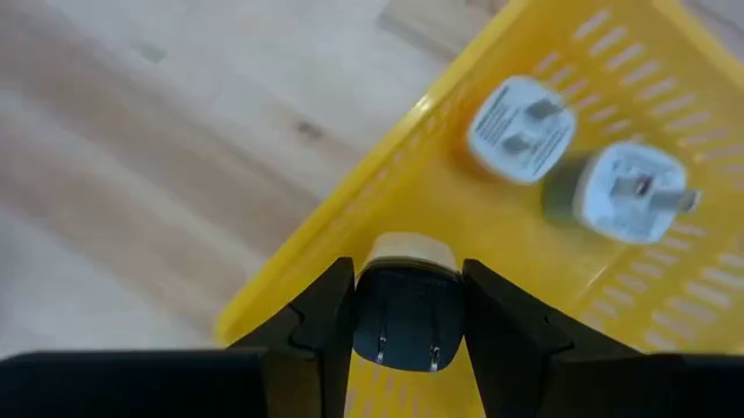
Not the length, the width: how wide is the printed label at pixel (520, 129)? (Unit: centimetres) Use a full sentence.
The width across the printed label at pixel (520, 129) works out to 3.0 centimetres.

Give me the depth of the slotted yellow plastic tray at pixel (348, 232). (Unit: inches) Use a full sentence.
Relative to the camera, the slotted yellow plastic tray at pixel (348, 232) sits at a depth of 6.3 inches.

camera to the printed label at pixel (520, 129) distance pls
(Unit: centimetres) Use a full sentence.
Along the camera's viewing axis, the printed label at pixel (520, 129) is 12.0 centimetres out.

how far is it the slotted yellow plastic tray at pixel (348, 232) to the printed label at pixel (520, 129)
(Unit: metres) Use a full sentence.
The printed label at pixel (520, 129) lies at a distance from the slotted yellow plastic tray at pixel (348, 232) of about 0.078 metres.

